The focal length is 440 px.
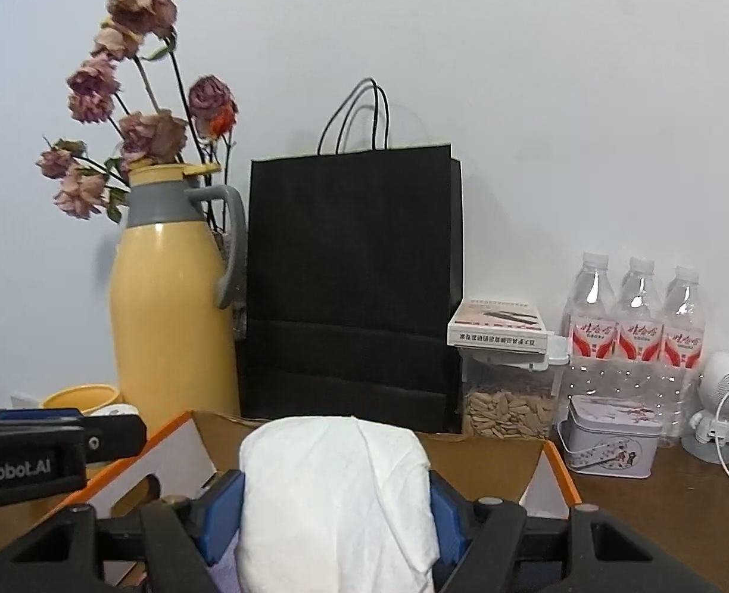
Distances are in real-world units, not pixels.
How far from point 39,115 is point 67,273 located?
0.416 m

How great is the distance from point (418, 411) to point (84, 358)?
755 mm

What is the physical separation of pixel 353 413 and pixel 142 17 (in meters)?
0.485

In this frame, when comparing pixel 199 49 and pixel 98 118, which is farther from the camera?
pixel 199 49

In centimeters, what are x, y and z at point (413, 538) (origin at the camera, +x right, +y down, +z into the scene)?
(1.3, 6.2, 10.2)

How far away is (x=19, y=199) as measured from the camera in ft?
2.756

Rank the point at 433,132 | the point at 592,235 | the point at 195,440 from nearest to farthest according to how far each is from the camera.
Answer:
the point at 195,440, the point at 592,235, the point at 433,132

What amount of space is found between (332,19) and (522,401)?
1.838ft

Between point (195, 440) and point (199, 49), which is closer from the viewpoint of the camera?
point (195, 440)

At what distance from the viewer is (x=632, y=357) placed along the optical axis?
0.442 metres

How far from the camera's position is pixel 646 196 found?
463 millimetres

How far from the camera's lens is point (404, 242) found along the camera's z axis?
45.8cm

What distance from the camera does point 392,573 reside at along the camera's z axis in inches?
3.72

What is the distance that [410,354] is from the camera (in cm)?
46.7

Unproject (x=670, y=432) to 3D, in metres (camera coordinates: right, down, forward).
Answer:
(0.387, 0.148, 0.438)

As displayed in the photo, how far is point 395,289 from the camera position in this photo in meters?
0.468

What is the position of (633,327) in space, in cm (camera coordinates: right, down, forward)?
(31.0, 2.2, 44.2)

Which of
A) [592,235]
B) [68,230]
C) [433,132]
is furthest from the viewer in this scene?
[68,230]

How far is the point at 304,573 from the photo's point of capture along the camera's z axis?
0.090m

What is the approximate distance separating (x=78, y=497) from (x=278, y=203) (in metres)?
0.384

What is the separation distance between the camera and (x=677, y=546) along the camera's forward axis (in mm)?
262

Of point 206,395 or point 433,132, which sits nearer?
point 206,395

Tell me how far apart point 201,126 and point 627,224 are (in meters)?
0.510
